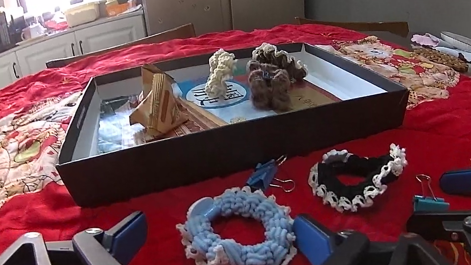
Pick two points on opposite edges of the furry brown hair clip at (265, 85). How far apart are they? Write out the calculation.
Physical size ≈ 4.3 cm
Opposite edges: (249, 85), (290, 85)
Size in the image = 290 - 249 = 41 px
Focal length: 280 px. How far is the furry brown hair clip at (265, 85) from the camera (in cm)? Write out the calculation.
Distance = focal length * physical size / size in the image = 280 * 4.3 / 41 = 29.4 cm
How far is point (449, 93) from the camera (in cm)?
32.1
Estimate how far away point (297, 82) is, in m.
0.351
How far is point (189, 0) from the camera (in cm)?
132.7
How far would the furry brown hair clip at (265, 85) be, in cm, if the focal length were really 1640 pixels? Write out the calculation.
Distance = focal length * physical size / size in the image = 1640 * 4.3 / 41 = 172.0 cm
